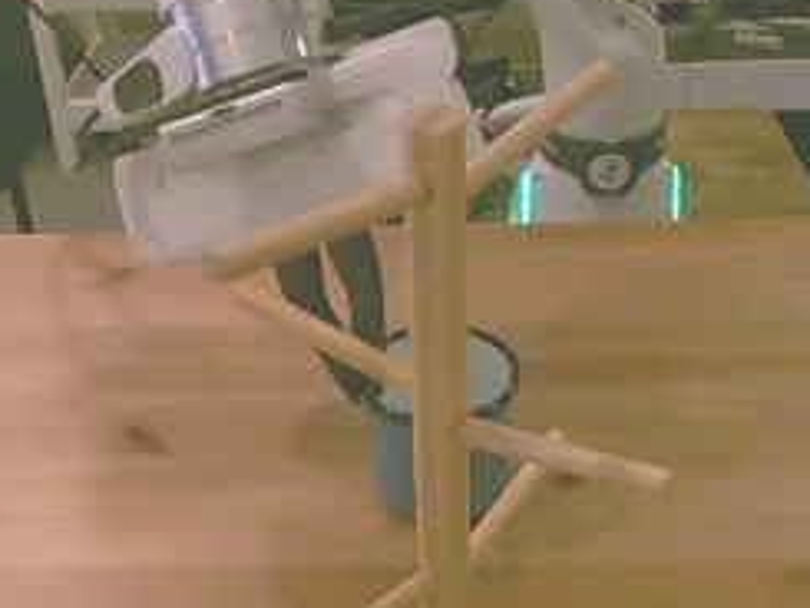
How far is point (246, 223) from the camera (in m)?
0.690
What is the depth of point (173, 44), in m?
0.661
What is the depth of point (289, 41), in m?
0.652
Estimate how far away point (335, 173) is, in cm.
67.1
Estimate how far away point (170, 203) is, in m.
0.700
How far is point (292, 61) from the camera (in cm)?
66.2
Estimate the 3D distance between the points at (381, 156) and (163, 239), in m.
0.133
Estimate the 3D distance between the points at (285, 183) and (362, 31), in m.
0.088
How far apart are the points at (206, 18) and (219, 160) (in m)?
0.078
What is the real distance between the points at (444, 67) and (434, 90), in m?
0.018
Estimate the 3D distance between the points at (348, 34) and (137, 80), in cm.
11.3
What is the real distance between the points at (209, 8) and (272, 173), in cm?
9.0
